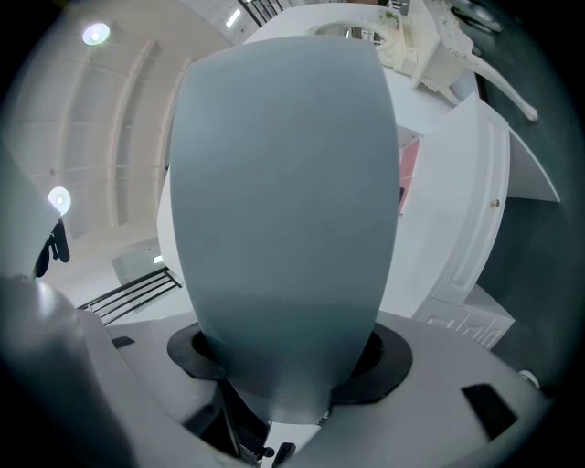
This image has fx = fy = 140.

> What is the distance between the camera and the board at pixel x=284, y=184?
36 millimetres
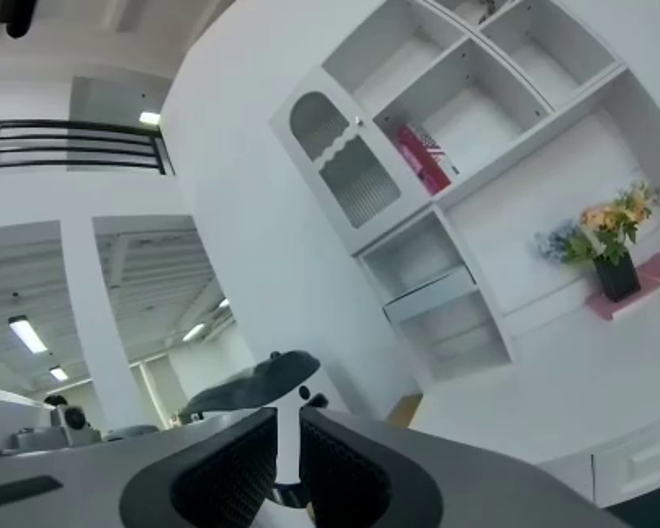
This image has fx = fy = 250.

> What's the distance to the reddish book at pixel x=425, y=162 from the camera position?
731 millimetres
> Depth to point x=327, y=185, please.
830 millimetres
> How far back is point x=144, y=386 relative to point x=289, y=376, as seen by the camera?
4322 millimetres
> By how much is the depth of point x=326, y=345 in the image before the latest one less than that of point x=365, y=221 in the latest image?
722 millimetres
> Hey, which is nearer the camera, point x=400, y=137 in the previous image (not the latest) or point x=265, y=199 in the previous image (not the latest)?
Point x=265, y=199 in the previous image (not the latest)
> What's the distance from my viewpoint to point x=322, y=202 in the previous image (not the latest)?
38 millimetres
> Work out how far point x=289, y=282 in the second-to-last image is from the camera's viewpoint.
45 millimetres
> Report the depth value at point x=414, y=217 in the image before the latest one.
481 millimetres
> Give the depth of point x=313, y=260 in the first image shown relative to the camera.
43 millimetres
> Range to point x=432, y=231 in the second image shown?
899 millimetres
